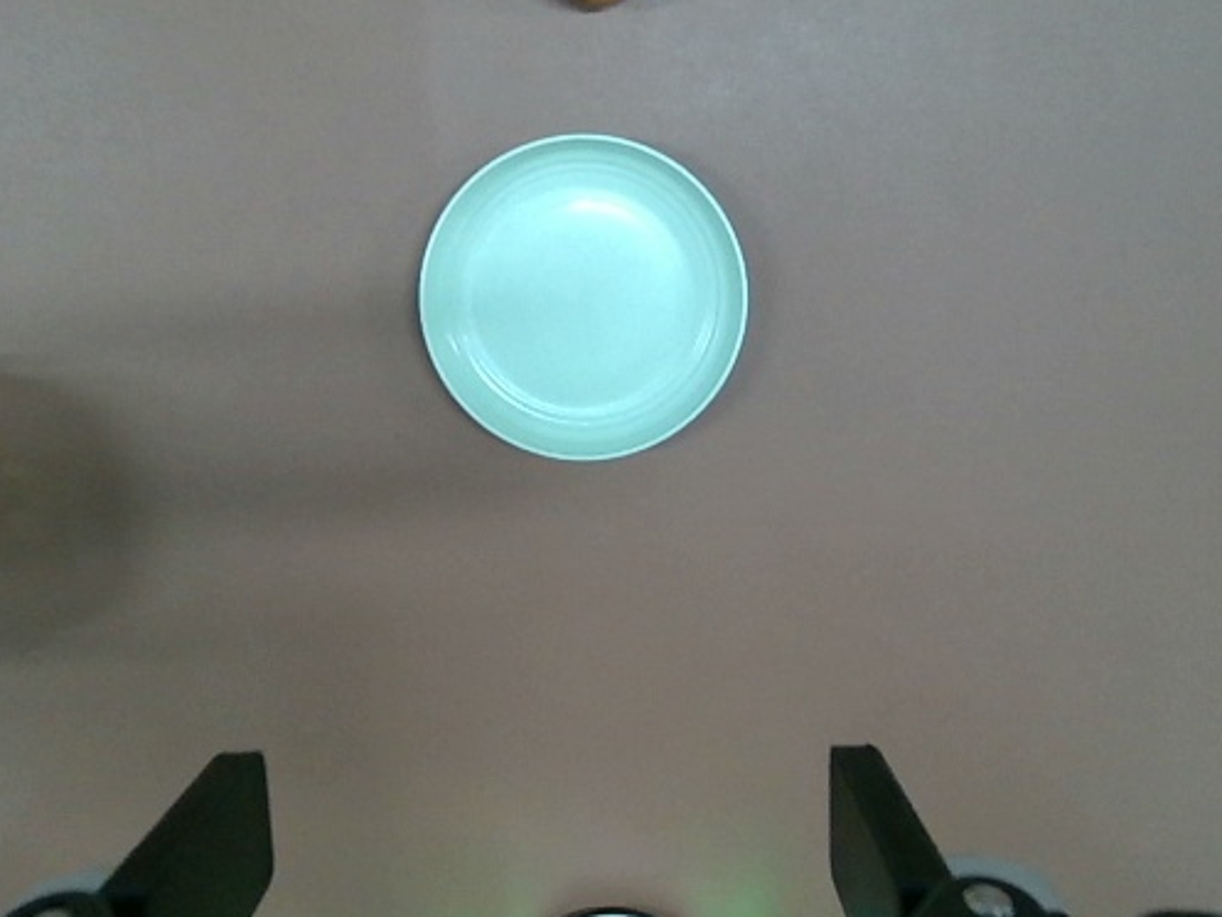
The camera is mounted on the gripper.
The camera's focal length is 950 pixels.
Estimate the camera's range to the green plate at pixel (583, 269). around 58.2 cm
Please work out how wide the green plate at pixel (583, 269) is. around 19.8 cm
